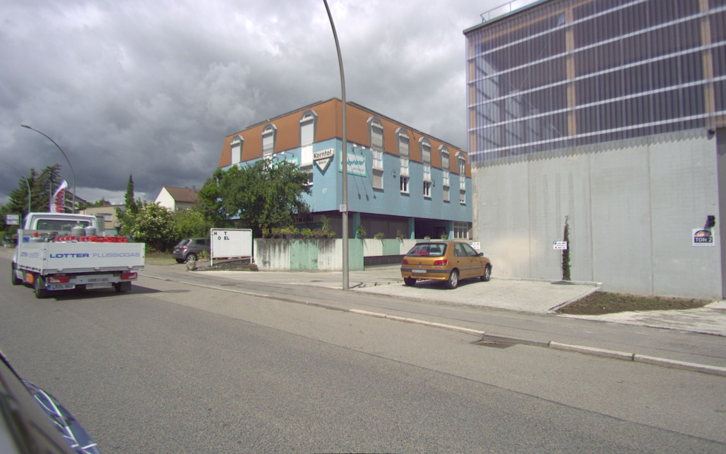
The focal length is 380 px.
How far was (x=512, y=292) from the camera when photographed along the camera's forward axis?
10.4 metres

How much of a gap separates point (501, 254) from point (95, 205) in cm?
8527

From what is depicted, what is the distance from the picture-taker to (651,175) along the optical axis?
566 inches

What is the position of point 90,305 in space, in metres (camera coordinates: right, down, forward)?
(-6.19, 1.79, 8.74)

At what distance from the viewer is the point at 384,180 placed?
29703 mm

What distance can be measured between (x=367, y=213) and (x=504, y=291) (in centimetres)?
1759

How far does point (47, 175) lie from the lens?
2244 inches

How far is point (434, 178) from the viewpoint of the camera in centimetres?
3583

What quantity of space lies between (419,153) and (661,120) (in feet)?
69.2

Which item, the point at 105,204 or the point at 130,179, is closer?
the point at 130,179

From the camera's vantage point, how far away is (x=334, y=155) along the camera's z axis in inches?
1009

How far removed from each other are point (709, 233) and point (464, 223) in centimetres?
2802

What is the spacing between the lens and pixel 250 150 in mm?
32408

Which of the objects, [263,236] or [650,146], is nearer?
[650,146]

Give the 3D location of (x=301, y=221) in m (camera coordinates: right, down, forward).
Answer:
(-4.44, -0.30, 29.93)

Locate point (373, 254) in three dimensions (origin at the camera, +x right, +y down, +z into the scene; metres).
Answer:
(1.17, 2.09, 28.37)

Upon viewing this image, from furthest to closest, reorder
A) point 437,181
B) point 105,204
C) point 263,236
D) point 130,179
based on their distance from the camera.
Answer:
point 105,204
point 130,179
point 437,181
point 263,236

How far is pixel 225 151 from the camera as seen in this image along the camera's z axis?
35.5 m

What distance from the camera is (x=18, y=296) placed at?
33.4 ft

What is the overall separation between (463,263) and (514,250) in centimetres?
745

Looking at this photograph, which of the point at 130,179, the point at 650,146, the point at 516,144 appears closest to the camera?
the point at 650,146

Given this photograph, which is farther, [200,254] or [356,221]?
[356,221]

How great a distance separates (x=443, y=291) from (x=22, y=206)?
73483 millimetres
